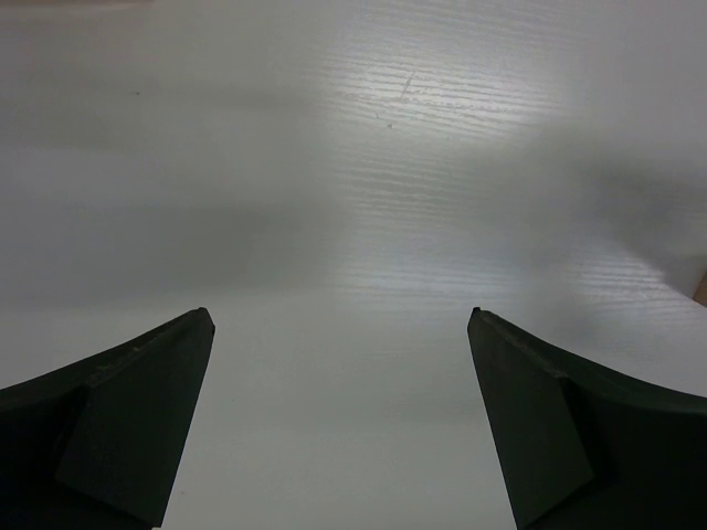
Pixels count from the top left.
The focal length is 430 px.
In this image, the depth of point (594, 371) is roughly 9 cm.
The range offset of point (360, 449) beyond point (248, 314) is 6 cm.
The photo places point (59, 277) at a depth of 22 cm.
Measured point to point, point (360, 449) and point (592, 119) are 26 cm apart.
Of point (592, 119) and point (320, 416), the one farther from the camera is point (320, 416).
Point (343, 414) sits 29 cm from the camera.
